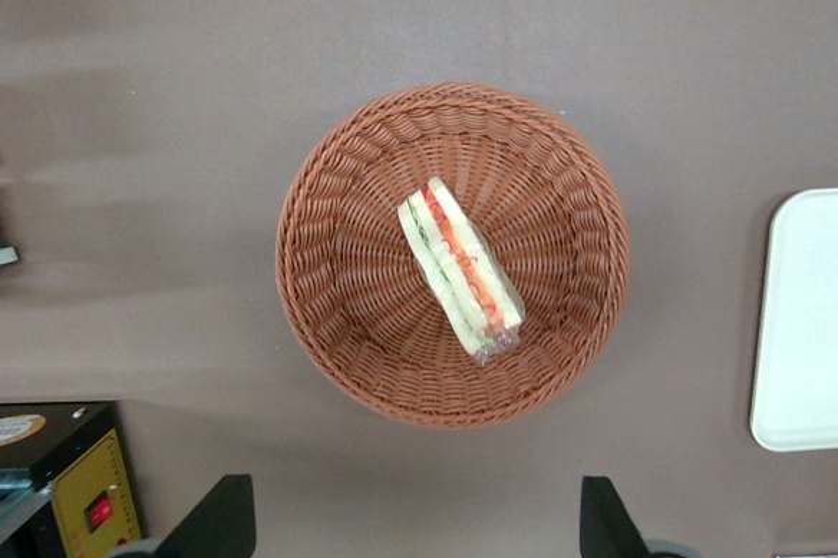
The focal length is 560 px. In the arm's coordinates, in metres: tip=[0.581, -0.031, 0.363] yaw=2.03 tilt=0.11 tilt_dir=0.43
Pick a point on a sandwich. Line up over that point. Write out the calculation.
Sandwich: at (474, 290)
Where the gripper would land: (445, 279)
Gap right in the image: about 0.021 m
Gap up in the image: about -0.006 m
Image right, in the arm's axes = (cos(yaw), sin(yaw)) = (cos(2.03), sin(2.03)) = (-0.443, 0.896)
Image up, in the arm's axes = (-sin(yaw), cos(yaw)) = (-0.896, -0.443)
Move = gap right * image right + gap up * image up = 0.021 * (-0.443, 0.896) + (-0.006) * (-0.896, -0.443) = (-0.004, 0.021) m
Goal = tip + move = (0.581, -0.031) + (-0.004, 0.021) = (0.577, -0.010) m
Length of the move = sqrt((-0.004)^2 + 0.021^2) = 0.021 m
Already lined up (within 0.02 m)? 0.021 >= 0.02, so no
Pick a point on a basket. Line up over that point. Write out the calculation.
Basket: at (531, 184)
Where the gripper would land: (445, 279)
Gap right in the image: about 0.074 m
Gap up in the image: about 0.065 m
Image right, in the arm's axes = (cos(yaw), sin(yaw)) = (cos(2.03), sin(2.03)) = (-0.443, 0.896)
Image up, in the arm's axes = (-sin(yaw), cos(yaw)) = (-0.896, -0.443)
Move = gap right * image right + gap up * image up = 0.074 * (-0.443, 0.896) + 0.065 * (-0.896, -0.443) = (-0.091, 0.038) m
Goal = tip + move = (0.581, -0.031) + (-0.091, 0.038) = (0.490, 0.007) m
Length of the move = sqrt((-0.091)^2 + 0.038^2) = 0.099 m
Already lined up (within 0.02 m)? 0.099 >= 0.02, so no
